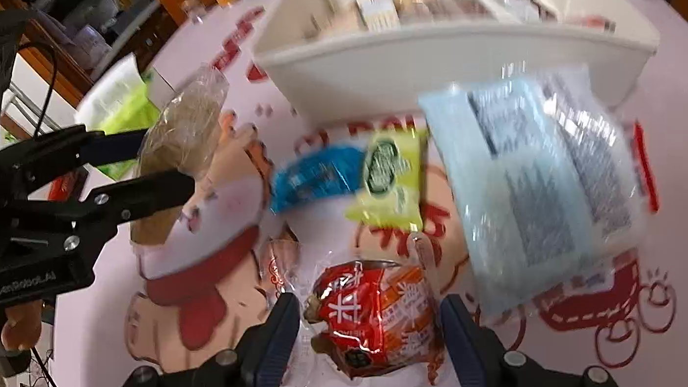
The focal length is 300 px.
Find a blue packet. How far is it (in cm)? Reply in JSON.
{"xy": [329, 172], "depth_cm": 20.0}
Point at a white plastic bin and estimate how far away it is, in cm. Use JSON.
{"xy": [364, 74], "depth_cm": 18.5}
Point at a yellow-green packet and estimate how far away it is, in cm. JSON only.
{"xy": [389, 198], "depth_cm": 18.7}
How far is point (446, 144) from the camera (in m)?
0.173
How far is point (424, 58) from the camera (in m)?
0.169
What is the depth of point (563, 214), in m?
0.143
